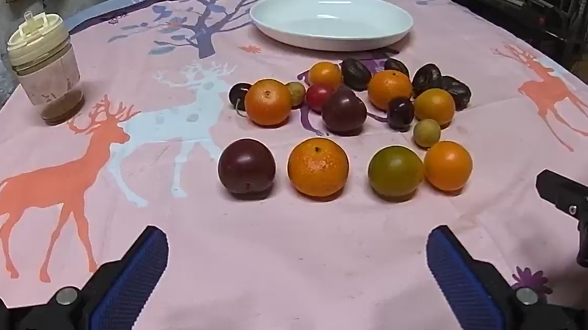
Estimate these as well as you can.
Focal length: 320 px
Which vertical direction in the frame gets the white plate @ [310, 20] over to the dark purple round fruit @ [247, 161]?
down
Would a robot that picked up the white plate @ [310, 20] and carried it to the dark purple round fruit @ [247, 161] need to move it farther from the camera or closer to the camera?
closer
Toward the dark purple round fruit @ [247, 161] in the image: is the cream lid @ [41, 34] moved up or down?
down
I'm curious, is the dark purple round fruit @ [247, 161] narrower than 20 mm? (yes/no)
no
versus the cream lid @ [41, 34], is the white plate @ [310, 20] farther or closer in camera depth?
farther
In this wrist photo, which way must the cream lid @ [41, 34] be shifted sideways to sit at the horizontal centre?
right
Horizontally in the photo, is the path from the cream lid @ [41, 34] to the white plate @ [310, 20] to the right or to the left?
right
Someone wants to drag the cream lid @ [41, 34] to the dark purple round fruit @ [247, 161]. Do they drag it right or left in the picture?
right
